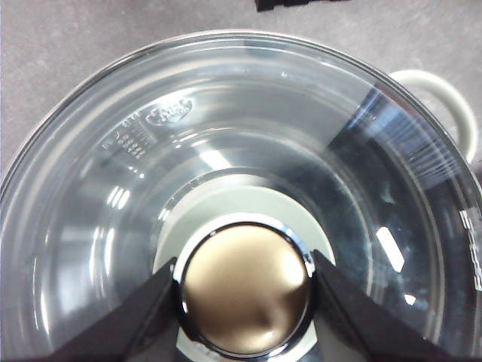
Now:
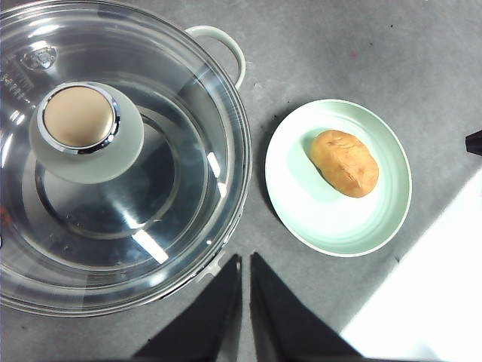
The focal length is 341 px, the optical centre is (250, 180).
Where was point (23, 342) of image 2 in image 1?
out of view
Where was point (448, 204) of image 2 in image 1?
out of view
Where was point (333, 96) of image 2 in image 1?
out of view
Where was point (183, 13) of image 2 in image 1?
[341, 32]
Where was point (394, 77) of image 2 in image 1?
out of view
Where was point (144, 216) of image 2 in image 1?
hidden
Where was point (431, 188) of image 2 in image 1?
out of view
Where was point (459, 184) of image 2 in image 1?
out of view
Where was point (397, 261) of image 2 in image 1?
out of view
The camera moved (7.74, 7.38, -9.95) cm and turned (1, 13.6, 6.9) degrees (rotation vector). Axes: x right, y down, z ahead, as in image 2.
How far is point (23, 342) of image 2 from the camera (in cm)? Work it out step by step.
In image 1: out of view, so can't triangulate
Depth ≈ 34.0 cm
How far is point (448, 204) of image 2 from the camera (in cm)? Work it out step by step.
In image 1: out of view, so can't triangulate
Depth ≈ 49.6 cm
